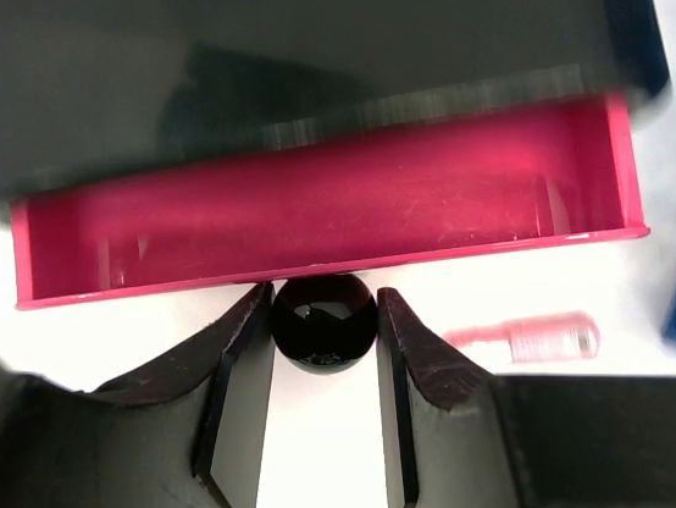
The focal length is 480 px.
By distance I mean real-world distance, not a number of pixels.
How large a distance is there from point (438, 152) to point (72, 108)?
107mm

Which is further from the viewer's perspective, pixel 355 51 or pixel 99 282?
pixel 99 282

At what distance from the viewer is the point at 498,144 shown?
6.02 inches

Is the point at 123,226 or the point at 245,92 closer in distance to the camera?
the point at 245,92

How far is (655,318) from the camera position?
0.268 m

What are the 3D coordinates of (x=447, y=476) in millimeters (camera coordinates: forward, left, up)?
(59, -14, -28)

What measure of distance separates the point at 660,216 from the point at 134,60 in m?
0.282

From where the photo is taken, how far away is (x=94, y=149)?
0.408ft

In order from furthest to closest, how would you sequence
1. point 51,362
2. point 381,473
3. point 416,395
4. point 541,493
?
point 51,362
point 381,473
point 416,395
point 541,493

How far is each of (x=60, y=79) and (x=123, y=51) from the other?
0.019 meters

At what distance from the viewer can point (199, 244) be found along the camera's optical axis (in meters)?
0.163

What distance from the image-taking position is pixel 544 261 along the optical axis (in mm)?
276

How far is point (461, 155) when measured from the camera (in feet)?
0.503

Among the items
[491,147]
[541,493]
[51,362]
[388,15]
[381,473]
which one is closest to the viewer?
[541,493]

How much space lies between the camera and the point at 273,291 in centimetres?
14.9

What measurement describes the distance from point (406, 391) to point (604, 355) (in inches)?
9.39

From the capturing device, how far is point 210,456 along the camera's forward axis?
7.7 centimetres

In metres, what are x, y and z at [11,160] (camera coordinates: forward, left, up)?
(0.127, 0.087, 0.025)

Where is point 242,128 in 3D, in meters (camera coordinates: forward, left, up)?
(0.119, 0.024, 0.031)

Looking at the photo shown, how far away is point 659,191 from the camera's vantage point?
0.271 metres

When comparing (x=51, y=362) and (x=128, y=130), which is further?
(x=51, y=362)

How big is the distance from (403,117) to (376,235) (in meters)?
0.049

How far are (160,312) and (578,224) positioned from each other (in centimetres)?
24.8
